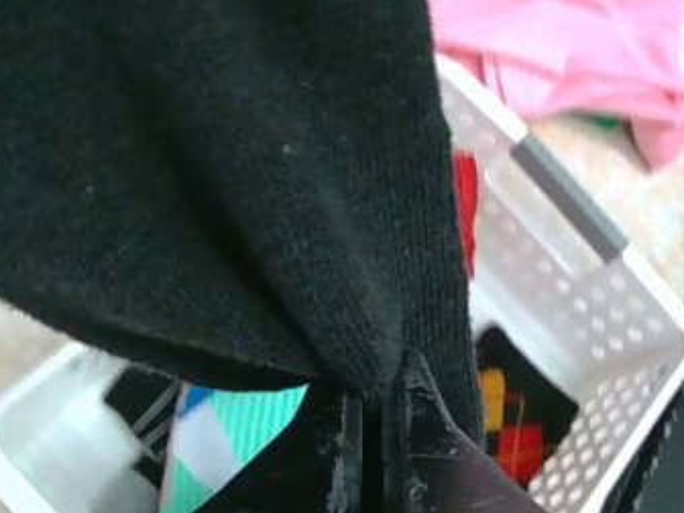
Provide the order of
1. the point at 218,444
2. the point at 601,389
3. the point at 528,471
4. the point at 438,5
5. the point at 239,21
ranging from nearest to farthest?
the point at 239,21 < the point at 218,444 < the point at 528,471 < the point at 601,389 < the point at 438,5

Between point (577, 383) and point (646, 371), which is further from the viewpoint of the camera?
point (577, 383)

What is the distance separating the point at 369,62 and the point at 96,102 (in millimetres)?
32

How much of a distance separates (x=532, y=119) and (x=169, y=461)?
0.32 metres

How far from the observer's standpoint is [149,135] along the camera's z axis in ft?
0.34

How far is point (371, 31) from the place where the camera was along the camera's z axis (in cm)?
10.2

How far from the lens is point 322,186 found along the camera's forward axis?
0.11 metres

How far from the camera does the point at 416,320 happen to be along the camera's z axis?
0.396ft

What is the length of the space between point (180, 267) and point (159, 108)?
2.0 centimetres

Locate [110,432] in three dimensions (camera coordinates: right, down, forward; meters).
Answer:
(-0.104, 0.080, 0.403)

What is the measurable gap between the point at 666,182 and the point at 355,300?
0.54 m

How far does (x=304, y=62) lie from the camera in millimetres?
103

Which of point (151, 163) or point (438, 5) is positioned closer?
point (151, 163)

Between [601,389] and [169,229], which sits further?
[601,389]

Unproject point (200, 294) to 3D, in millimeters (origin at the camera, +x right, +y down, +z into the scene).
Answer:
(-18, 5, 112)

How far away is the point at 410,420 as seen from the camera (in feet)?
0.36

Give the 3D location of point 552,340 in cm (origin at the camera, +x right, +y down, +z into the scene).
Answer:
(12.3, 4.9, 50.8)

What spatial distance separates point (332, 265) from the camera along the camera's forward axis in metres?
0.11

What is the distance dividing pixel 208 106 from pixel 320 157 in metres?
0.01

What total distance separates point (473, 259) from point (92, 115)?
408mm

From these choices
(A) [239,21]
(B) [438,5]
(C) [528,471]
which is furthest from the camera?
(B) [438,5]

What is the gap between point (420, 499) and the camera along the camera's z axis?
0.274 ft

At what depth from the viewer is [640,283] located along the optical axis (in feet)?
1.48
